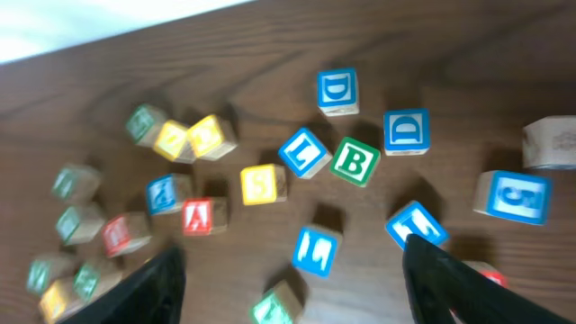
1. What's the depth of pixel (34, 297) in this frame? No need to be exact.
14in
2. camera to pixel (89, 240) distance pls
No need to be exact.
13in
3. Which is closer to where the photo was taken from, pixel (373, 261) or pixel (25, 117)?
pixel (373, 261)
